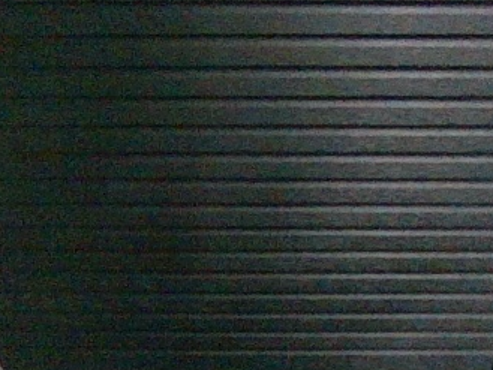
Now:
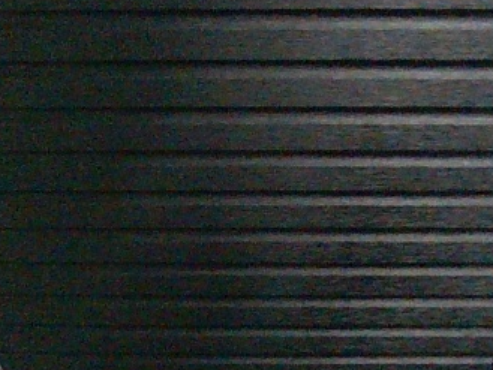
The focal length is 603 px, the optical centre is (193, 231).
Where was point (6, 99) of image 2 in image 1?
[102, 35]
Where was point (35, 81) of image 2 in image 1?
[122, 23]
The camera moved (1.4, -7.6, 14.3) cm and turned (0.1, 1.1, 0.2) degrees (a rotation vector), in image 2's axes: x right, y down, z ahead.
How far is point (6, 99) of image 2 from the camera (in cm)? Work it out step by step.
In image 1: (102, 35)
Lens distortion: small
Without the rotation = (102, 35) rotated by (-0.1, -1.1, -0.2) degrees = (89, 36)
Disparity in x = 89 - 6 = 83 px
Pixels from centre = 89 - 193 = -104 px
Depth = (focal length × move right - pixels from centre × move ahead) / disparity = (603 × 1.4 - (-104) × 14.3) / 83 = (844.2 - (-1487.2)) / 83 = 2331.4 / 83 = 28.1 cm
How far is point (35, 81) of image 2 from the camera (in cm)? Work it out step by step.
In image 1: (122, 23)
Lens distortion: small
Without the rotation = (122, 23) rotated by (-0.1, -1.1, -0.2) degrees = (110, 24)
Disparity in x = 110 - 35 = 75 px
Pixels from centre = 110 - 193 = -83 px
Depth = (focal length × move right - pixels from centre × move ahead) / disparity = (603 × 1.4 - (-83) × 14.3) / 75 = (844.2 - (-1186.9)) / 75 = 2031.1 / 75 = 27.1 cm
